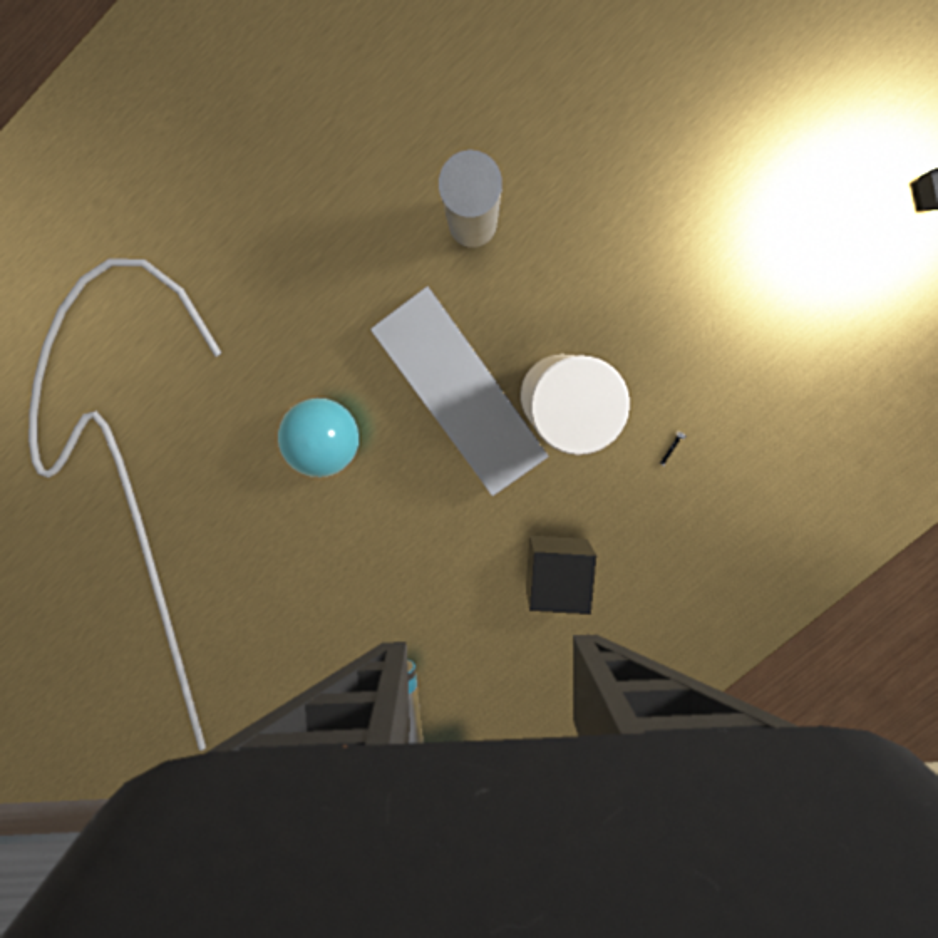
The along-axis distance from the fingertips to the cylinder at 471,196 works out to 19 centimeters.
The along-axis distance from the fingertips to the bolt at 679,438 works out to 27 centimeters.
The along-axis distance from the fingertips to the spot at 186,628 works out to 29 centimeters.
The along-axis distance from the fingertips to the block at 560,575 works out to 25 centimeters.
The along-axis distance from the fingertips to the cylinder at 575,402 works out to 20 centimeters.
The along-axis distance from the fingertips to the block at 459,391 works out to 26 centimeters.
